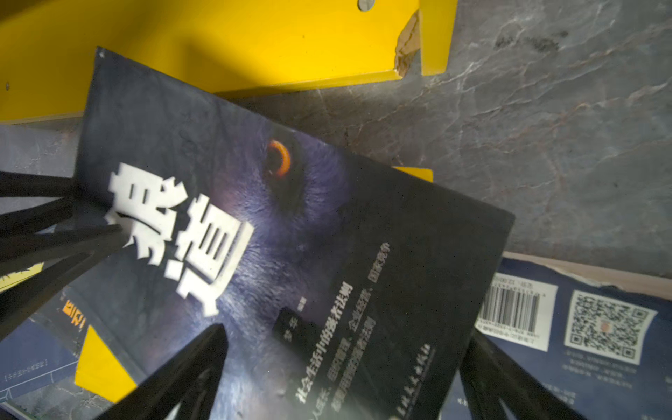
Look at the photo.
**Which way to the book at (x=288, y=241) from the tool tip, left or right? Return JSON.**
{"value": "left"}

